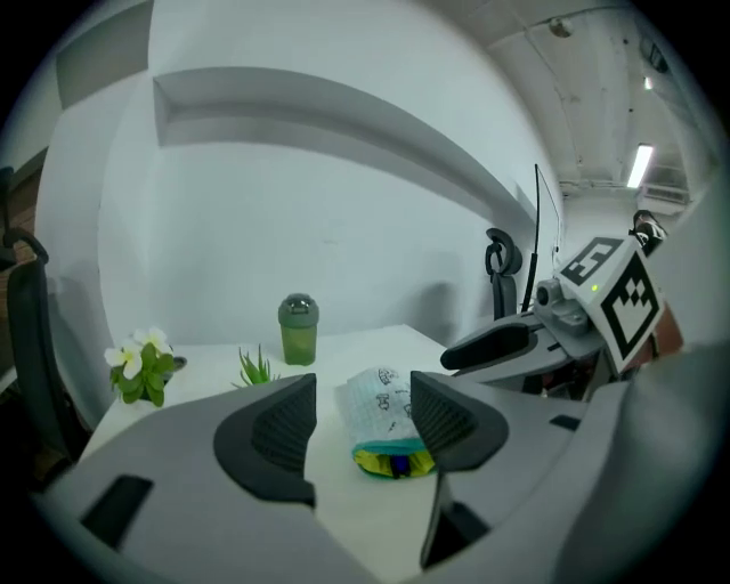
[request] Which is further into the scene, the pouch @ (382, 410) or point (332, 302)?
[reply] Point (332, 302).
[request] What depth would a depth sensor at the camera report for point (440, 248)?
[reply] Approx. 30.2 inches.
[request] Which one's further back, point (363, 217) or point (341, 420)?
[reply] Point (363, 217).
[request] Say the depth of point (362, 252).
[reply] Approx. 23.4 inches.
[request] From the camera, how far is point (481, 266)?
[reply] Approx. 38.6 inches.
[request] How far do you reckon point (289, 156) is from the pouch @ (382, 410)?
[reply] Approx. 25.7 inches.
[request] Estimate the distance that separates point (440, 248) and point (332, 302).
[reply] Approx. 22.2 inches.
